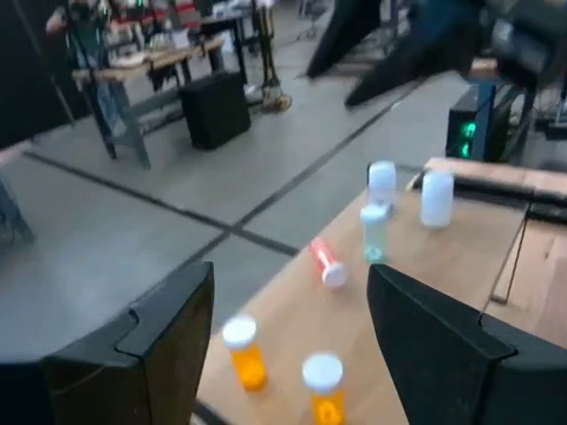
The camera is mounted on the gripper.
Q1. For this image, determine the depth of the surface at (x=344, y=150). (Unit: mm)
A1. 3076 mm

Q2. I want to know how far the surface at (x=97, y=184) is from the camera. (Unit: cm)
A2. 316.2 cm

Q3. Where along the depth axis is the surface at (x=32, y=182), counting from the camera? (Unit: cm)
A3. 341.7 cm

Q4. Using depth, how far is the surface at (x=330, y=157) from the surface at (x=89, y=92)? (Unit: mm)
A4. 2186 mm

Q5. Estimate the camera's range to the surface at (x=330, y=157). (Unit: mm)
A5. 3003 mm

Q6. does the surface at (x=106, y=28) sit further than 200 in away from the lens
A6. nope

